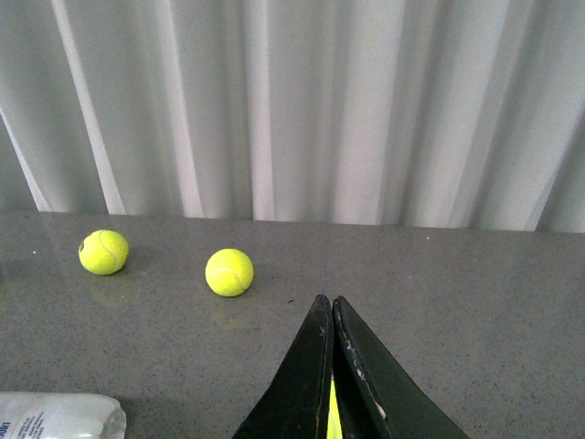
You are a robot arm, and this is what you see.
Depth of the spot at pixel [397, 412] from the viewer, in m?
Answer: 0.061 m.
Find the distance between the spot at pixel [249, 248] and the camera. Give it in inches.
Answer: 25.0 in.
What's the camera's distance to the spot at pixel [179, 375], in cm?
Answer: 41.0 cm.
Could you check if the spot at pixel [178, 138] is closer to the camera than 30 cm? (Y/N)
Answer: N.
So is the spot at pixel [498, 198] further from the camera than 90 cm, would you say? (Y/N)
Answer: N.
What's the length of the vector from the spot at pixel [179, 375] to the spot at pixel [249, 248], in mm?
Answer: 265 mm.
